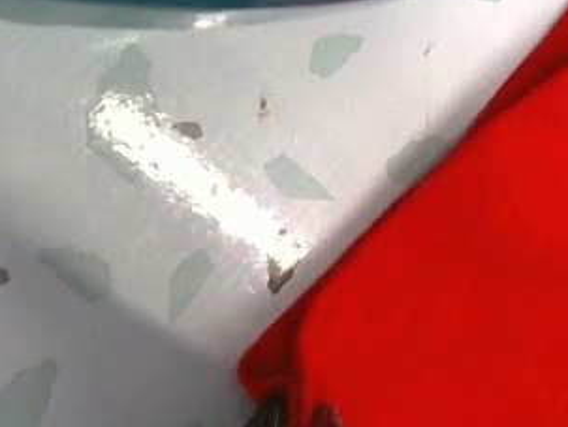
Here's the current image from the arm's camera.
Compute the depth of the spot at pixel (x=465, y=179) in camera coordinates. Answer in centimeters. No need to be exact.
15 centimeters
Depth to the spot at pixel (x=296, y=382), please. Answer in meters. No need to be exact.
0.14 meters
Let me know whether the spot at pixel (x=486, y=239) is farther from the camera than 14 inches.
no
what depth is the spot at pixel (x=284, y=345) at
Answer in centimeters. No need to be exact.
15 centimeters
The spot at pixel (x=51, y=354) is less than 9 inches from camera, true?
yes
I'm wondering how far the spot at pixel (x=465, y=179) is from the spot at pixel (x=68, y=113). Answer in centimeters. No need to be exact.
8 centimeters
